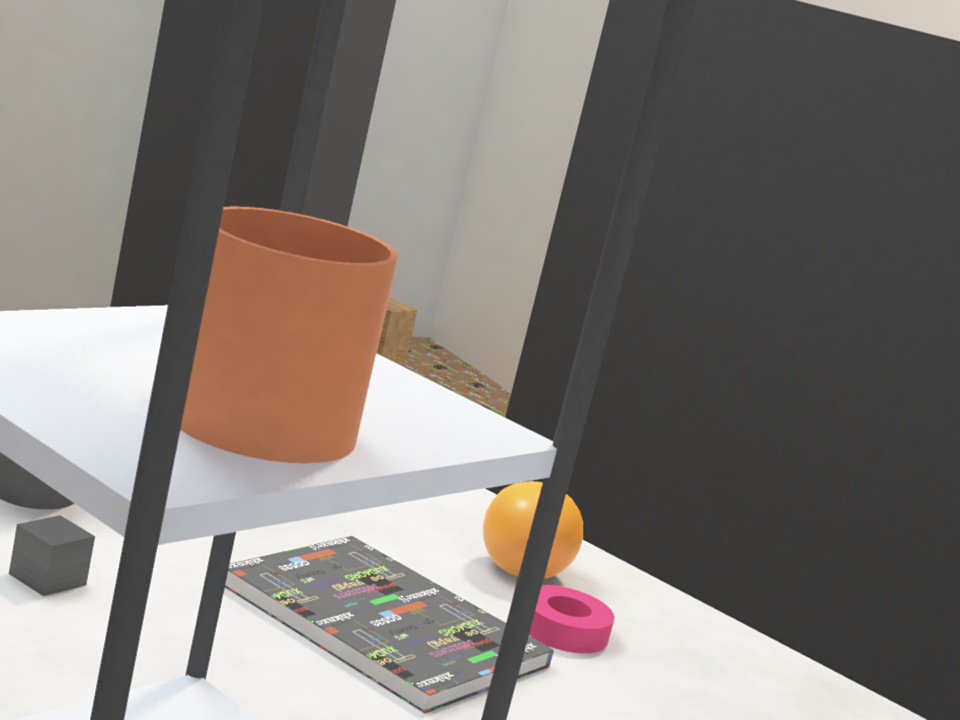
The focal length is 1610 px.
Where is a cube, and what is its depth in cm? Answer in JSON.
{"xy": [51, 555], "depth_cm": 98.7}
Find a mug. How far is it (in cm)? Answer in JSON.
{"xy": [288, 336], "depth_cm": 61.8}
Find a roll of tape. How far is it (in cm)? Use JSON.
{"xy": [571, 620], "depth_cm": 109.6}
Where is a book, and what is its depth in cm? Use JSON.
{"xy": [381, 620], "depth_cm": 104.1}
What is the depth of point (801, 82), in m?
1.464
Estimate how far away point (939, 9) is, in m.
3.591
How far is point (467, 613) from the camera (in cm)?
108.2
